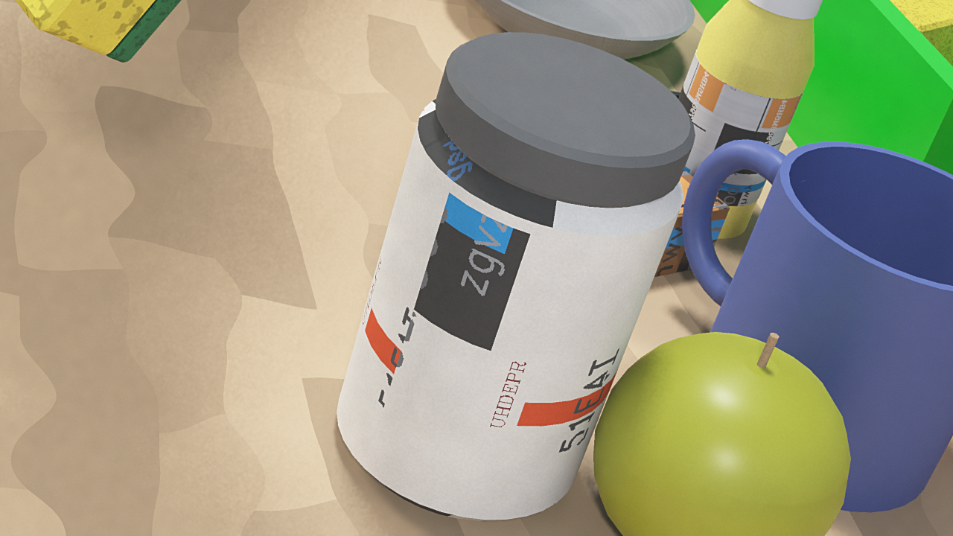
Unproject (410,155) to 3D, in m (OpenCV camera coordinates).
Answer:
(-0.017, -0.029, 0.441)

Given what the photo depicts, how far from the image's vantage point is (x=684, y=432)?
0.441m

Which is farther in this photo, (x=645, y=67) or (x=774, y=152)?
(x=645, y=67)

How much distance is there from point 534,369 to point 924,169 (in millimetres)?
180

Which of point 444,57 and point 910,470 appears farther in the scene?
point 444,57

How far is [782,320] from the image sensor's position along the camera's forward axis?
0.505m

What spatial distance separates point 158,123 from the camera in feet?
1.991

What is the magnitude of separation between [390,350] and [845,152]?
17.9 centimetres

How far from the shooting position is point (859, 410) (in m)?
0.503

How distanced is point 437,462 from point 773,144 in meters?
0.235

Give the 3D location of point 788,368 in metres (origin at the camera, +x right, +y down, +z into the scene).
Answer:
(0.085, 0.027, 0.459)

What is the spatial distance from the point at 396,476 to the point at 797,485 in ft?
0.353

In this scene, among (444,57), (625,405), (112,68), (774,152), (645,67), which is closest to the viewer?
(625,405)

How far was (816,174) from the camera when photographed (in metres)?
0.544

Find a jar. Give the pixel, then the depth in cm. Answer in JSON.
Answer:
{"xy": [512, 274], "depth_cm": 42.1}

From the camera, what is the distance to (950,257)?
551 mm

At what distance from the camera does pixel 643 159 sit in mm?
413

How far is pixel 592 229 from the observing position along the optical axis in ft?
1.365
